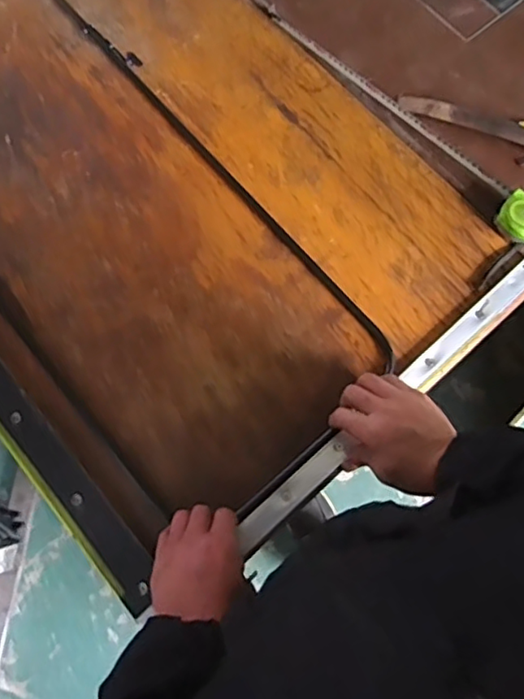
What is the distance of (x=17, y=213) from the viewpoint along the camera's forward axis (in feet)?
2.49

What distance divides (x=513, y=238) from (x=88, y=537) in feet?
2.06

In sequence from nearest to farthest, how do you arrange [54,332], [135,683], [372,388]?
[135,683] < [372,388] < [54,332]

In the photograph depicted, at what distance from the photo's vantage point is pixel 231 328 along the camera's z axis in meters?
0.73

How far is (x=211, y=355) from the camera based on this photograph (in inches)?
28.52

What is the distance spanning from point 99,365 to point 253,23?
0.55m

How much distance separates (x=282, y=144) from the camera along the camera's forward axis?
79.8 cm

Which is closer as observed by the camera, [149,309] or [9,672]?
[149,309]

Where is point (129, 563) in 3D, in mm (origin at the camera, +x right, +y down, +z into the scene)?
(-145, 230, 663)

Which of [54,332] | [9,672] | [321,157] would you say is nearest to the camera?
[54,332]

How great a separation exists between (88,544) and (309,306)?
14.74 inches

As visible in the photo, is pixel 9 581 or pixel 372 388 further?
pixel 9 581

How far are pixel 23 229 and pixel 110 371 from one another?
0.23 metres

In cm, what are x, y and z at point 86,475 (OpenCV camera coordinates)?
(-19.9, 14.1, 68.0)

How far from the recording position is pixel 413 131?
0.80 metres

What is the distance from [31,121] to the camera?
79.2 cm

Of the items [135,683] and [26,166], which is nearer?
[135,683]

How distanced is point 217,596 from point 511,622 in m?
0.34

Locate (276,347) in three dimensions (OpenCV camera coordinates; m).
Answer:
(0.018, -0.004, 0.728)

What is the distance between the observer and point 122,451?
0.69 meters

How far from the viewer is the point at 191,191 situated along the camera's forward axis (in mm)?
777

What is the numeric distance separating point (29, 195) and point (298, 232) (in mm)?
361

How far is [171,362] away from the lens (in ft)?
2.37
